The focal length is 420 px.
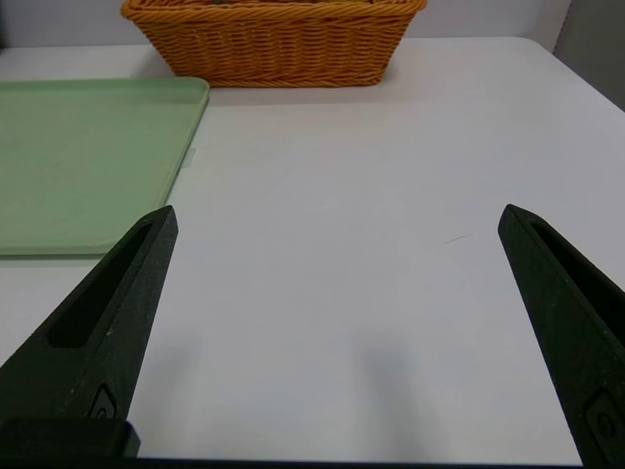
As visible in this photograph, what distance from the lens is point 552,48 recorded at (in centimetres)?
61.0

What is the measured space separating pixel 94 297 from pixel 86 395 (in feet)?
0.08

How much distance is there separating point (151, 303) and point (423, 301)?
0.17 meters

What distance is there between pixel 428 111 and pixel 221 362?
315mm

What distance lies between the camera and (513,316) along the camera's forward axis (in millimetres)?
227

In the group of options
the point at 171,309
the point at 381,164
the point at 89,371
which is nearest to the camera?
the point at 89,371

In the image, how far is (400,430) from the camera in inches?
7.15

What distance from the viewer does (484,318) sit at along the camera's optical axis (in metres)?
0.23

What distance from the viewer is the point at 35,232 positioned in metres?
0.28

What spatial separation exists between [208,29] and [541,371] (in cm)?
38.3

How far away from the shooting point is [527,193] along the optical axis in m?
0.31

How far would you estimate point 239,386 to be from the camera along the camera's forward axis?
19.8 cm

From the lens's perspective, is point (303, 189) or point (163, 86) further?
point (163, 86)

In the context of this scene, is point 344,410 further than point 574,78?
No

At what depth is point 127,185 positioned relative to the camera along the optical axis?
1.049 ft

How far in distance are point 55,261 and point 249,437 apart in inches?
6.84

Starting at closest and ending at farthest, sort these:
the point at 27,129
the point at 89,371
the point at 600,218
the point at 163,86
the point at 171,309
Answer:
the point at 89,371
the point at 171,309
the point at 600,218
the point at 27,129
the point at 163,86

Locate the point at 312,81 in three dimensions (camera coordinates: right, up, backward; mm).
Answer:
(-1, 164, -452)

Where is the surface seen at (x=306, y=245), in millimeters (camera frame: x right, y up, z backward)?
(-4, -7, -271)

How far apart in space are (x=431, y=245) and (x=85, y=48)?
1.829 feet

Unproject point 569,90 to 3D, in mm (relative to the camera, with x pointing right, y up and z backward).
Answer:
(268, 151, -447)

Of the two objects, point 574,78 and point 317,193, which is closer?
point 317,193

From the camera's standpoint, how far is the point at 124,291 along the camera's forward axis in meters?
0.08
